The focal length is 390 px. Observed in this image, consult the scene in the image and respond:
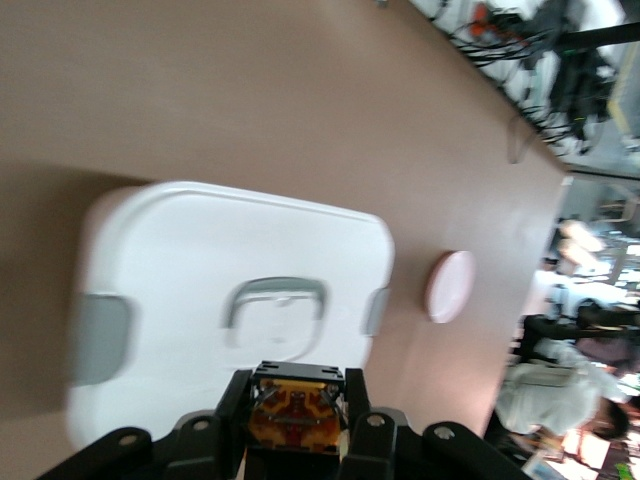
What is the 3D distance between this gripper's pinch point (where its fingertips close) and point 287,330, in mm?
243

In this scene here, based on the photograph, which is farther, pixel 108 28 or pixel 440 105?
pixel 440 105

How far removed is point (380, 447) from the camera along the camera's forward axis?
10.3cm

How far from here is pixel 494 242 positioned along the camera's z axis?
3.606ft

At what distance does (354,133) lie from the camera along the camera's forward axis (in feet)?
1.98

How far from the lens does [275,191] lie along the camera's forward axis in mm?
533

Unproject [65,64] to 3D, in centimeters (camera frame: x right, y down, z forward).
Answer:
(-22.8, -15.9, 34.0)

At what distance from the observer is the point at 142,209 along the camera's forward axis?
0.27 metres

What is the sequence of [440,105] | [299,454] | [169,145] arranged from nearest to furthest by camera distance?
[299,454] → [169,145] → [440,105]

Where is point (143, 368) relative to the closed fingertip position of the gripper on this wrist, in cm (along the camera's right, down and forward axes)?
(-13.2, 3.6, 14.0)

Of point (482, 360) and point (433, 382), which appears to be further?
point (482, 360)

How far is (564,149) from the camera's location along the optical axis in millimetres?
1216

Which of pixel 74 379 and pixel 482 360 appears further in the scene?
pixel 482 360

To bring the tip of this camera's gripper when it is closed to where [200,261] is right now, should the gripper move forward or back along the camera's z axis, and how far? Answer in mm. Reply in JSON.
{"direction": "forward", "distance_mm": 153}

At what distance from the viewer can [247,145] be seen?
19.06 inches

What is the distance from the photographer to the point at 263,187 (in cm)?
51.7

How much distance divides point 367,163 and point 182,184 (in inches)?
15.85

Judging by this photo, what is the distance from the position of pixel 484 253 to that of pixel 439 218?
30.5cm

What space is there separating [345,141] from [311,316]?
0.976ft

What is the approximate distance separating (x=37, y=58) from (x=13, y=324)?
24.3 cm

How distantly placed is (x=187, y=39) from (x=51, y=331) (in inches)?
13.05

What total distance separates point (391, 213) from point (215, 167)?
0.37 m

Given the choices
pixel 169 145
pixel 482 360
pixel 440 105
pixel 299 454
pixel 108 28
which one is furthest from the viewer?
pixel 482 360

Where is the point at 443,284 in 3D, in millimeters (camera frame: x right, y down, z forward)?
(283, 95, 912)

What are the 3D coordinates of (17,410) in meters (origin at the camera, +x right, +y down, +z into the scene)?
(-0.307, 0.167, 0.386)

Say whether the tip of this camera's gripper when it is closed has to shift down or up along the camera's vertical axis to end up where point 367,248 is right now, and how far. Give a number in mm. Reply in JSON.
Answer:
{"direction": "up", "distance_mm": 57}

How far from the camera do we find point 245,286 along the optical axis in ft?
1.16
